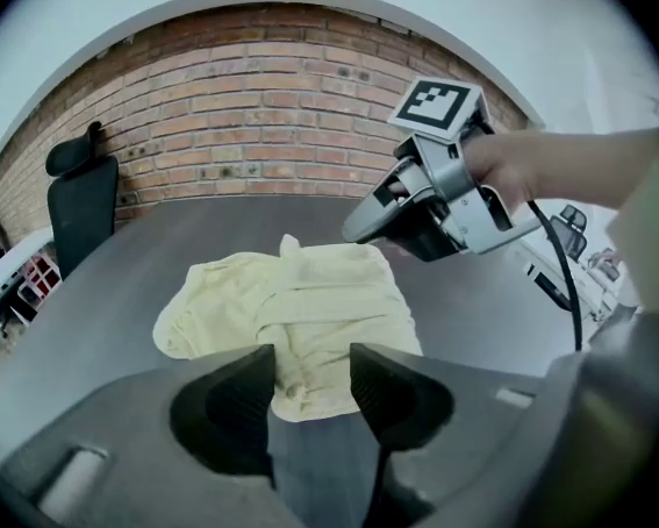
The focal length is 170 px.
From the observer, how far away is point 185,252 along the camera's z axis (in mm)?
270

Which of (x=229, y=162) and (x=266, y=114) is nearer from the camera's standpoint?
(x=266, y=114)

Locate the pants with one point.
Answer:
(292, 311)

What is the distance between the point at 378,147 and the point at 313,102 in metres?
0.274

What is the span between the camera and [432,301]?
0.816 ft

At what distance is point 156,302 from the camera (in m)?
0.174

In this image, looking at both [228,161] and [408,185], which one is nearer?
[408,185]

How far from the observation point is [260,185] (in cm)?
56.4

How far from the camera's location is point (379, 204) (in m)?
0.159

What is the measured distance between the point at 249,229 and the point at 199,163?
0.393m

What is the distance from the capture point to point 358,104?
0.462 meters

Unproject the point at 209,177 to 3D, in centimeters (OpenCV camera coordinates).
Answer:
(-41.9, -30.7, 50.0)

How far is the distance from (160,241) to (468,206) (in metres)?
0.510

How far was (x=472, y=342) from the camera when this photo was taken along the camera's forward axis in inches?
7.53

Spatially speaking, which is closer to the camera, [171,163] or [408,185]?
[408,185]

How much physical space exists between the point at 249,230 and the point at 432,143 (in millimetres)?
362

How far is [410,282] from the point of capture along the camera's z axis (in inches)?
11.08

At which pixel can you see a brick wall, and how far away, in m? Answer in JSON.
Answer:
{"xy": [271, 119], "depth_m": 0.443}

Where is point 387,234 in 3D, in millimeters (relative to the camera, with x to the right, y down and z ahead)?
(69, -35, 202)
